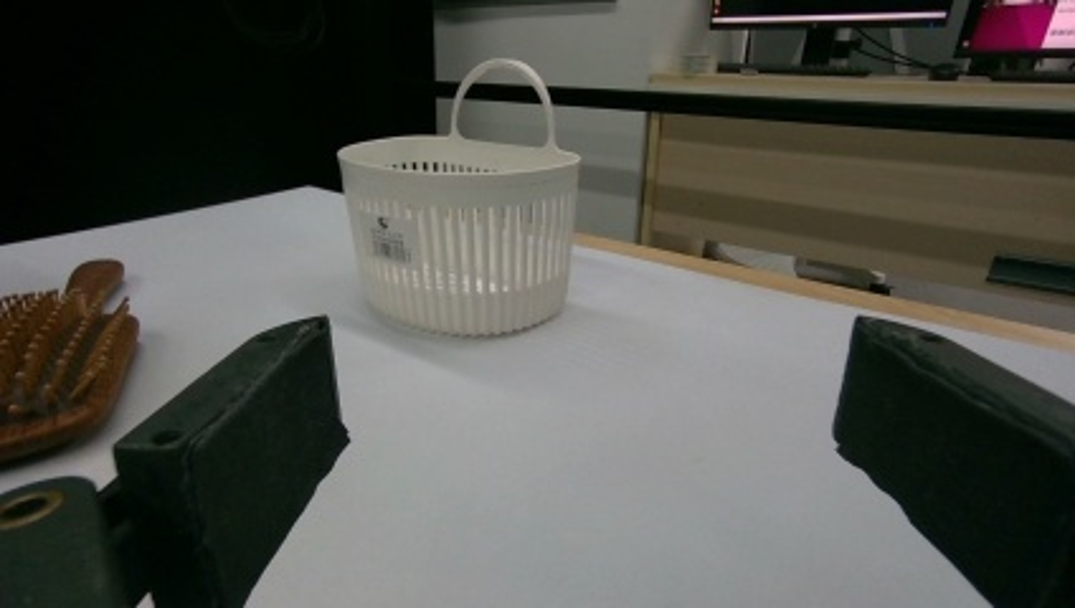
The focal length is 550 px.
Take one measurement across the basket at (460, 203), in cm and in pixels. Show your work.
Actual size: about 14.0 cm
Opposite edges: (350, 223), (577, 181)
Apparent size = sqrt((577 - 350)^2 + (223 - 181)^2) = 231 px
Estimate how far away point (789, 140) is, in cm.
130.3
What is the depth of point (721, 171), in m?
1.420
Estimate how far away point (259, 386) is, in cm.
7.0
